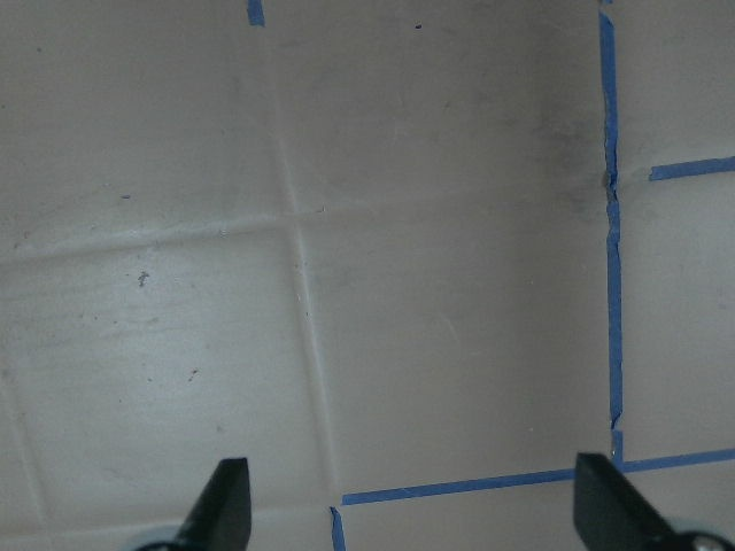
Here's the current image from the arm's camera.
pixel column 293, row 153 z distance from camera (centimetres)	39.1
pixel column 698, row 478 or pixel column 14, row 154 nearer camera	pixel column 14, row 154
far object pixel column 114, row 408 vs pixel column 37, row 59	pixel column 114, row 408
direct distance pixel column 419, row 439–pixel column 270, row 168 (centimetres)	24.8
pixel column 698, row 478 / pixel column 37, row 59 distance (centimetres)	61.4
